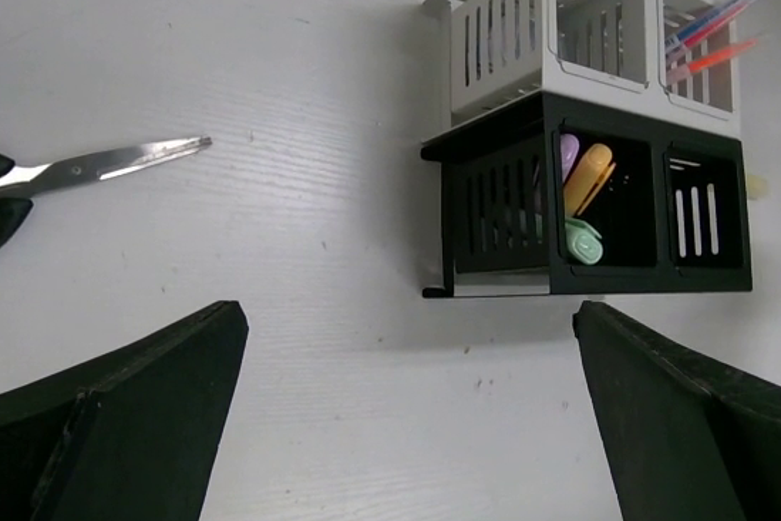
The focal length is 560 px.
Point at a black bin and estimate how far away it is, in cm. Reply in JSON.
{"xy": [670, 211], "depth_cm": 33.7}
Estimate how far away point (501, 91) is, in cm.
34.4
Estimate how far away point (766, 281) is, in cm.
63.0
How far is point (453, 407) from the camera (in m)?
0.399
